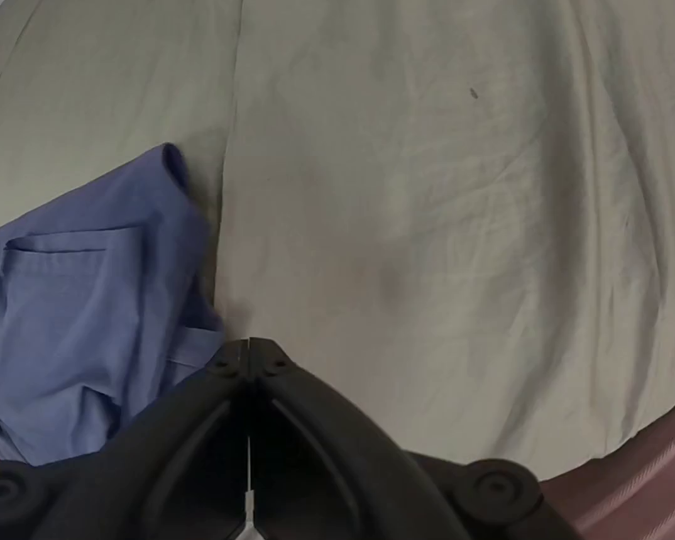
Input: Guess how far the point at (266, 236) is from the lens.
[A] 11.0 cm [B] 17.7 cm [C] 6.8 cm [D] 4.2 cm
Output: B
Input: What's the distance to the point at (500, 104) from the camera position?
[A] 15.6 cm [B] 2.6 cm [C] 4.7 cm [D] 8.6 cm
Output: A
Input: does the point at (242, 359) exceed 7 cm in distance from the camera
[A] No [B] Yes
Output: B
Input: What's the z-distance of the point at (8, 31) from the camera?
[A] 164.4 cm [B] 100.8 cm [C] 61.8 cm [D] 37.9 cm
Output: D
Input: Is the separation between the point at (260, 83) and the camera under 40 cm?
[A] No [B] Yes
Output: B
